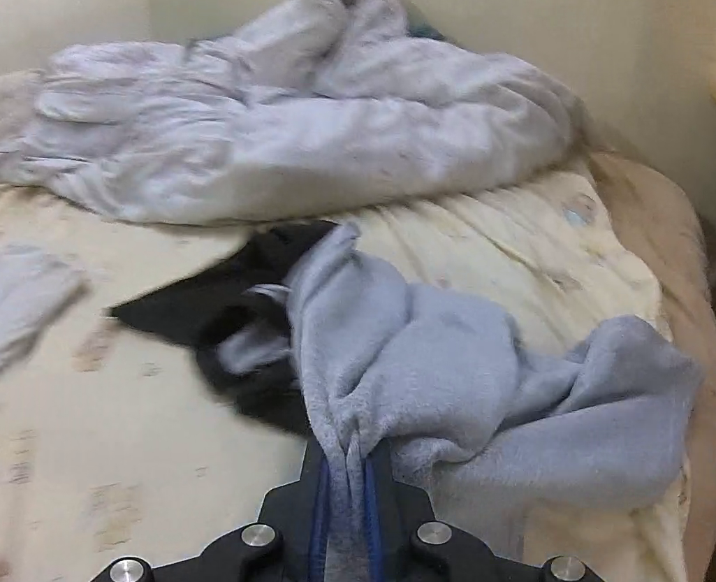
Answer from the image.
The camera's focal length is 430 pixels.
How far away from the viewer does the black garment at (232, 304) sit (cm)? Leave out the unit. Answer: 34.2
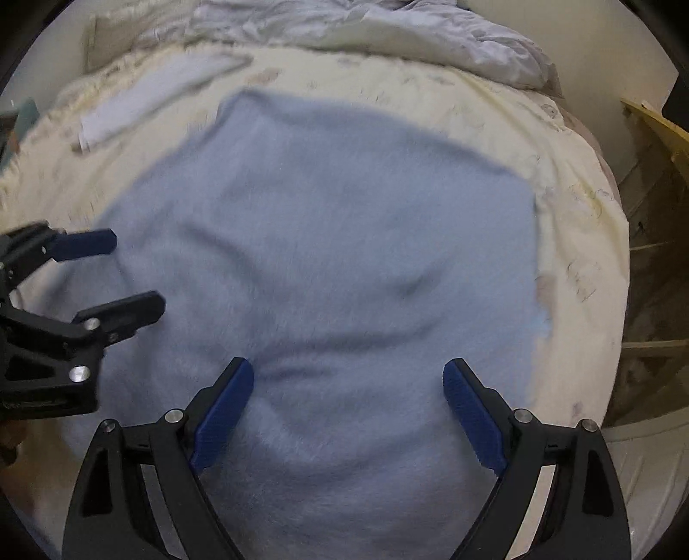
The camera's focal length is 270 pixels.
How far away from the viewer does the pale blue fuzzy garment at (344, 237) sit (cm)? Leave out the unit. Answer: 14.5
